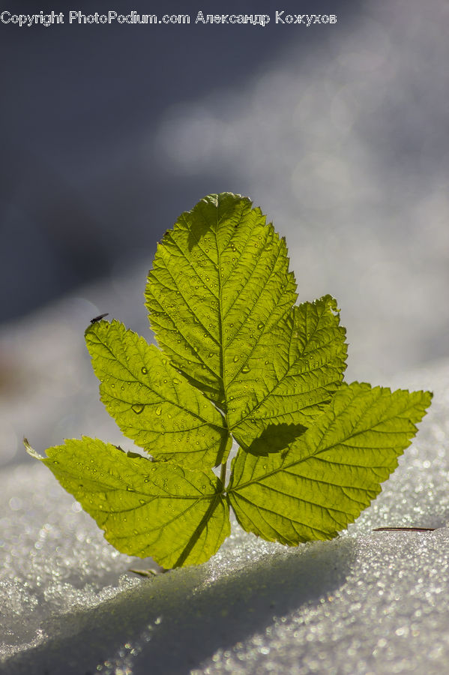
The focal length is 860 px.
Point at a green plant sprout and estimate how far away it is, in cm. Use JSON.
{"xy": [229, 400], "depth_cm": 22.2}
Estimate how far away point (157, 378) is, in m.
0.218
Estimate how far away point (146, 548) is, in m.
0.223
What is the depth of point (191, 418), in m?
0.223
